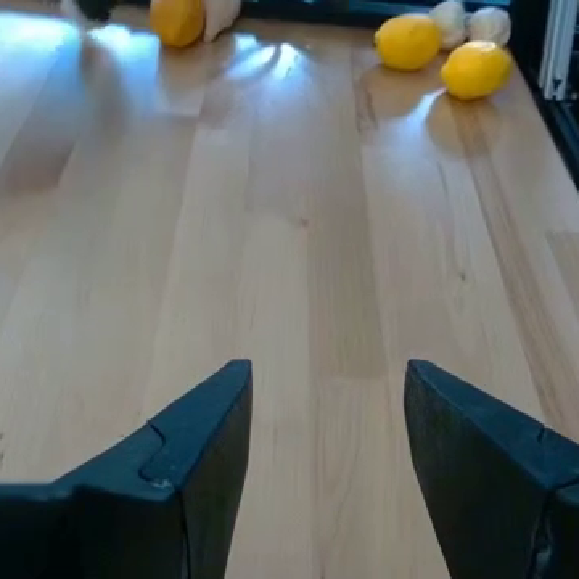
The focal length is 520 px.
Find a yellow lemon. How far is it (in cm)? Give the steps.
Pixel: (476, 69)
Edge pixels: (446, 85), (508, 54)
Span in pixels = sqrt((508 - 446)^2 + (85 - 54)^2) = 69 px
Actual span ≈ 6.1 cm
Distance from the camera = focal length * actual span / span in pixels = 520 * 6.1 / 69 = 46.0 cm
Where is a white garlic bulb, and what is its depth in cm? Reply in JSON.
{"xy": [455, 26], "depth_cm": 52.3}
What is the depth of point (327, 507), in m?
0.27
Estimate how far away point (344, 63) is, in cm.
52.7
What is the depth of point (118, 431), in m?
0.28
